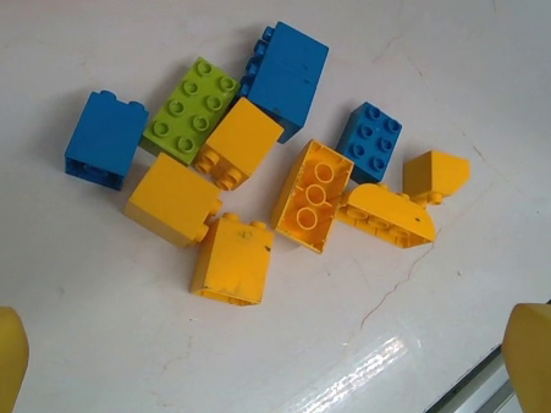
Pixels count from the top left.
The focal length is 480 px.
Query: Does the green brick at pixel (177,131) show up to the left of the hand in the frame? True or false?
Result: true
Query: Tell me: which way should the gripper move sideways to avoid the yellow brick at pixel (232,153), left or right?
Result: right
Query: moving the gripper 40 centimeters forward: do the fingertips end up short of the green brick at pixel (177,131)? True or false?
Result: false
